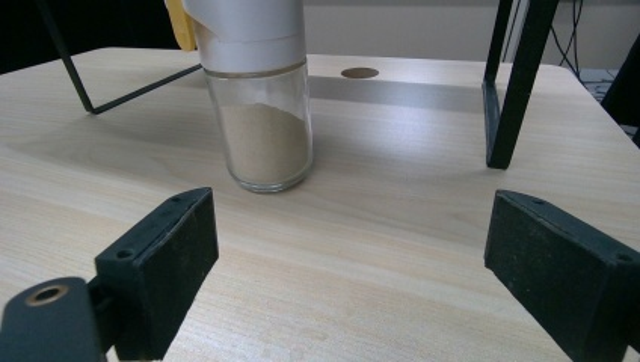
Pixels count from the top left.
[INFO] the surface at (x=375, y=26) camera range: 52.5 inches
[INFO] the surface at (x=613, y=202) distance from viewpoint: 10.7 inches
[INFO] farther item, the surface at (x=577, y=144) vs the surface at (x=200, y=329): the surface at (x=577, y=144)
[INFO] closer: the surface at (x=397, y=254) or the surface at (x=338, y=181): the surface at (x=397, y=254)
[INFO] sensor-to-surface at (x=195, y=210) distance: 3.2 inches
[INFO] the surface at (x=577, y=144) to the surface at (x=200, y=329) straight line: 15.9 inches
